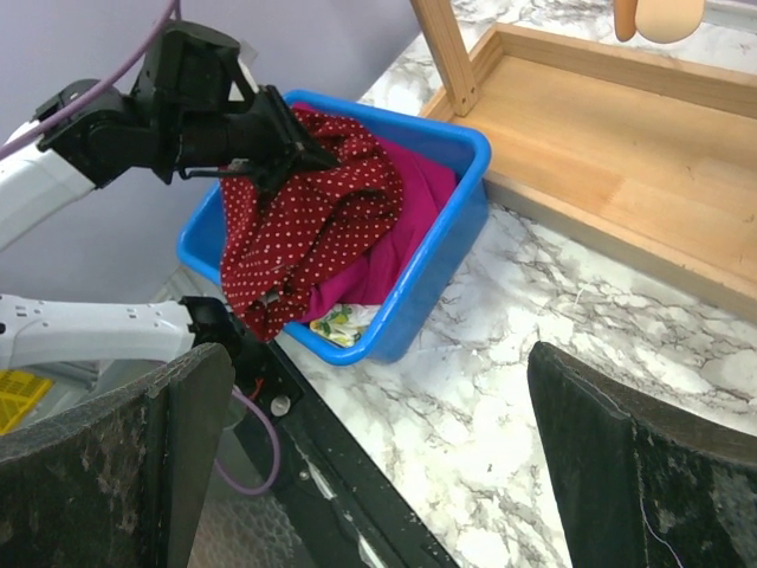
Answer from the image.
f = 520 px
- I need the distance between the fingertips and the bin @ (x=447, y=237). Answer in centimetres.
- ~44.8 centimetres
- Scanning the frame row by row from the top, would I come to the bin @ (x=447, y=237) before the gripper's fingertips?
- yes
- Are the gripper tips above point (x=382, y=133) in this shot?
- no
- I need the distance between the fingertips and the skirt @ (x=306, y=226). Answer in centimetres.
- ~43.3 centimetres
